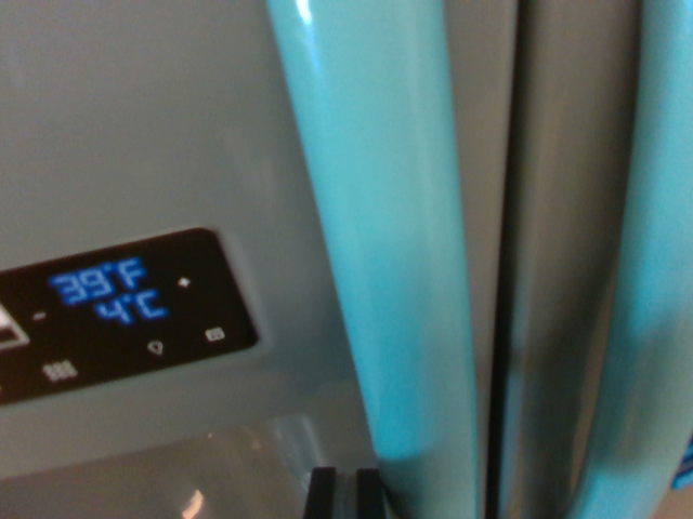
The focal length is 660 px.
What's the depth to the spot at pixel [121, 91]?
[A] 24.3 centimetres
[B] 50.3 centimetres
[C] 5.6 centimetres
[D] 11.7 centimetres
[D]

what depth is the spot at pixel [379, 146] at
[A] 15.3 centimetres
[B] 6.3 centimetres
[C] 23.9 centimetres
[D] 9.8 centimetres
[D]

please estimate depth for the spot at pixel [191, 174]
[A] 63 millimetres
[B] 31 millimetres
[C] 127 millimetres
[C]

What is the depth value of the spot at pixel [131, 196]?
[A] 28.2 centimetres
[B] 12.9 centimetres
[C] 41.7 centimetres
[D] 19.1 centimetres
[B]

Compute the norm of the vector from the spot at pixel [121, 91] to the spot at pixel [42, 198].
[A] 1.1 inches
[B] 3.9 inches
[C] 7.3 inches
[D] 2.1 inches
[A]

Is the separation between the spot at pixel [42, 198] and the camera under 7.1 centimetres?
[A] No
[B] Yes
[A]

